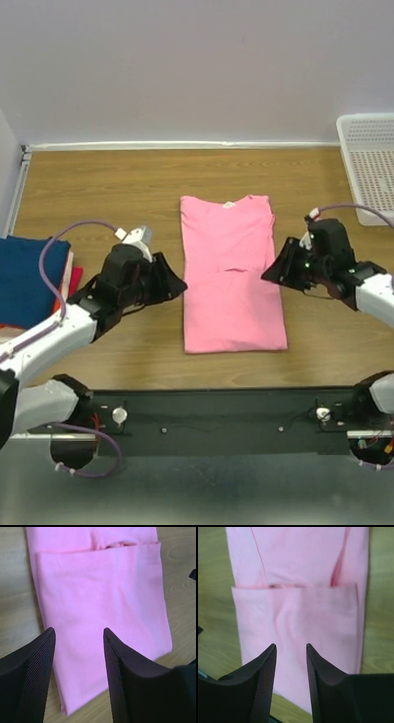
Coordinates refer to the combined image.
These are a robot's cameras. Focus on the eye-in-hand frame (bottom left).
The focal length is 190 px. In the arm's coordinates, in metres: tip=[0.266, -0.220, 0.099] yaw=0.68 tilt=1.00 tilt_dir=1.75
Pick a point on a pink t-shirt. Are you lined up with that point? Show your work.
Pink t-shirt: at (95, 576)
Going straight down, the gripper lands at: (35, 621)
Gap right in the image ~ 0.082 m
Gap up in the image ~ 0.056 m
Image right, in the arm's axes = (cos(yaw), sin(yaw)) = (cos(0.68), sin(0.68)) = (0.778, 0.629)
Image up, in the arm's axes = (-sin(yaw), cos(yaw)) = (-0.629, 0.778)
Move = gap right * image right + gap up * image up = 0.082 * (0.778, 0.629) + 0.056 * (-0.629, 0.778) = (0.029, 0.095) m
New position = tip + move = (0.266, -0.220) + (0.029, 0.095) = (0.295, -0.125) m
Length of the move = sqrt(0.029**2 + 0.095**2) = 0.099 m
Lined up (within 0.02 m)? 0.099 >= 0.02, so no
